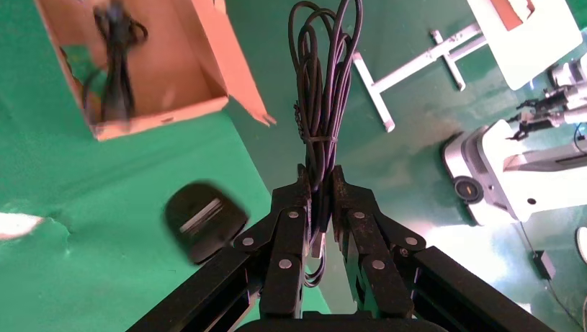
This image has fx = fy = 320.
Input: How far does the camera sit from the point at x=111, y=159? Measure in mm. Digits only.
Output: 414
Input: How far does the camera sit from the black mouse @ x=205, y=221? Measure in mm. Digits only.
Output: 453
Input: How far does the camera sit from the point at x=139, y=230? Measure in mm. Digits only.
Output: 409
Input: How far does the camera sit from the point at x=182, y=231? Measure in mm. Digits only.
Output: 434
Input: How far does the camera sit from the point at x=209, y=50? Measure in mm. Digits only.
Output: 481
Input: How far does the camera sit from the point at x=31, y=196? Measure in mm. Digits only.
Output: 363
